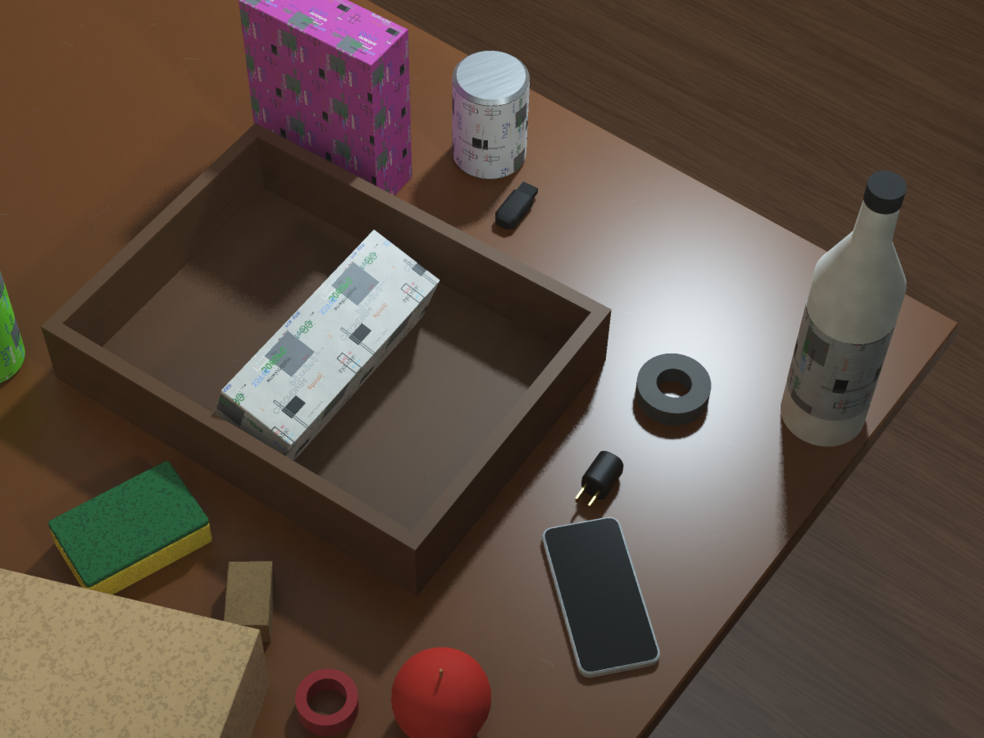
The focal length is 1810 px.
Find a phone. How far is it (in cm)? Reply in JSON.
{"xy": [600, 597], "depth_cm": 150.2}
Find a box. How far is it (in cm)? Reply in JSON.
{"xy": [250, 596], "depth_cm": 147.3}
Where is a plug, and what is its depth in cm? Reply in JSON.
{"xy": [516, 206], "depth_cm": 174.9}
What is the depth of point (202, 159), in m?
1.800
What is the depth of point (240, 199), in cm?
174.6
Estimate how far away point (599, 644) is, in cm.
147.5
